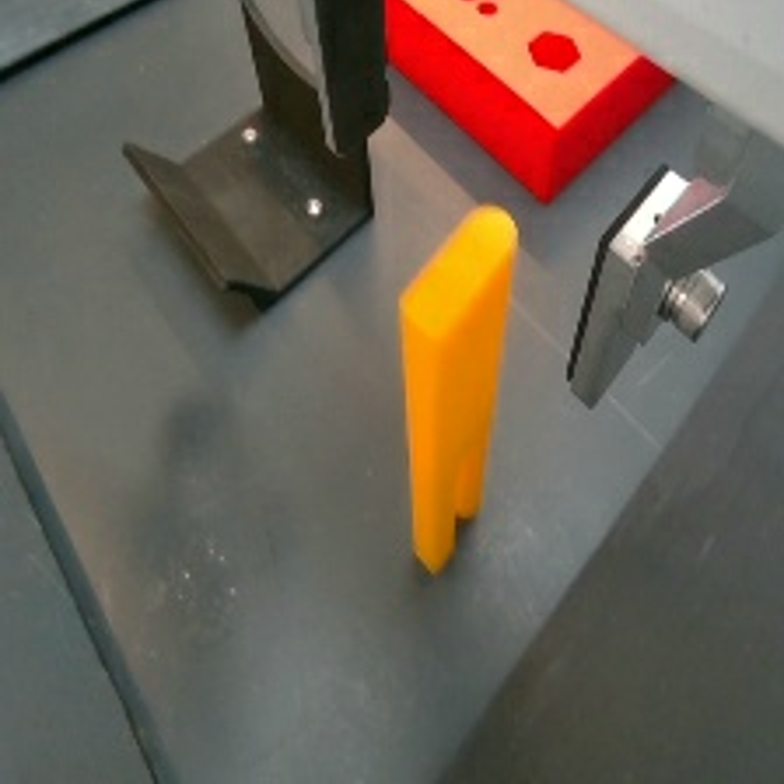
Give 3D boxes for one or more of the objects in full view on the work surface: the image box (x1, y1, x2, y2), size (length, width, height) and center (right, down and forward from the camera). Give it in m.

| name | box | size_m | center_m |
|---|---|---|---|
| yellow plastic block | [399, 206, 518, 574] | [0.040, 0.016, 0.151] | [0.024, 0.009, 0.211] |

